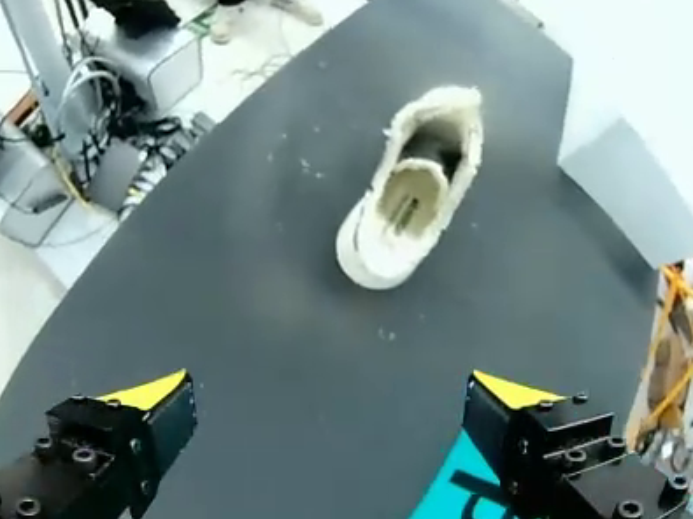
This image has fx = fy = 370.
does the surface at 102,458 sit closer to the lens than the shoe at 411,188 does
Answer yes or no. yes
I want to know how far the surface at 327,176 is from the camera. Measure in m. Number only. 0.372
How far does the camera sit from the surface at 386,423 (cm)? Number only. 31.8
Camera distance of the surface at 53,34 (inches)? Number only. 23.6
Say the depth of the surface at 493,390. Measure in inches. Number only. 3.5
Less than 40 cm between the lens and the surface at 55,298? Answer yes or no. no
